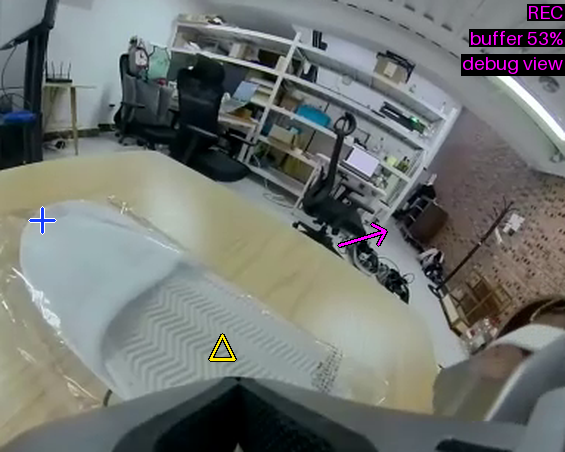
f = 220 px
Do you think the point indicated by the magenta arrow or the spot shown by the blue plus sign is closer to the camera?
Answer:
Closer: the spot shown by the blue plus sign
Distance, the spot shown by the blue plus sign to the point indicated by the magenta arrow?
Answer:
Best guess: 4.61 m.
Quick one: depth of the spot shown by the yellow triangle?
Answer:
It's 0.13 m away.
